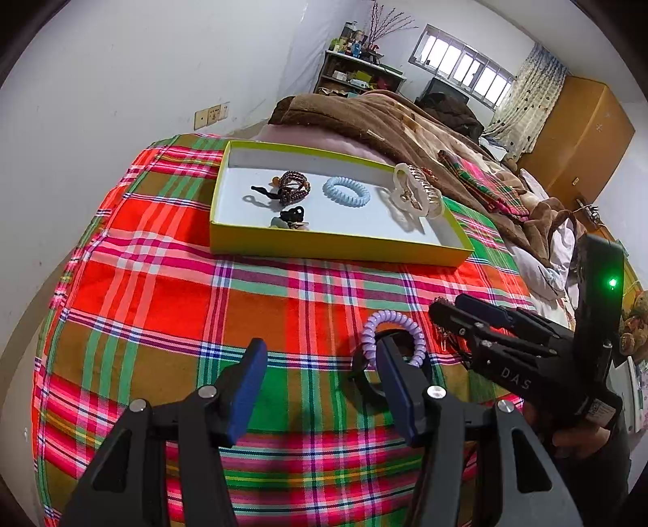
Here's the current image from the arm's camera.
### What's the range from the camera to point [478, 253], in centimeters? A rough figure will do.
31 cm

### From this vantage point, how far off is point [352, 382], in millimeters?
158 mm

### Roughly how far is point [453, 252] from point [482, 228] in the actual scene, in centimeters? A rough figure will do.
21 cm

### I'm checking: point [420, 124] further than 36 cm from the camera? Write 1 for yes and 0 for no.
1

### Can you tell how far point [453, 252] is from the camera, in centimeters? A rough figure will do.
24 cm

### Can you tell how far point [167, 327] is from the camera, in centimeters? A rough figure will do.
14 cm

